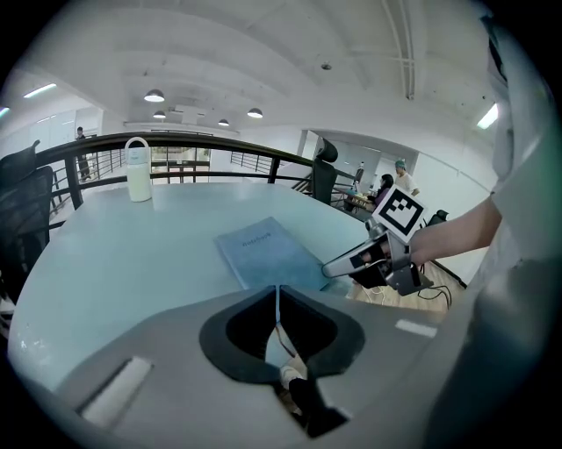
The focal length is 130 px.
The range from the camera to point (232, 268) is 223 mm.
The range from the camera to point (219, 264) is 227 mm.
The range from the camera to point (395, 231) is 146 mm.
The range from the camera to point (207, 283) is 186 mm.
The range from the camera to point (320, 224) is 501 mm.
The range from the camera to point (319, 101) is 3119 mm.
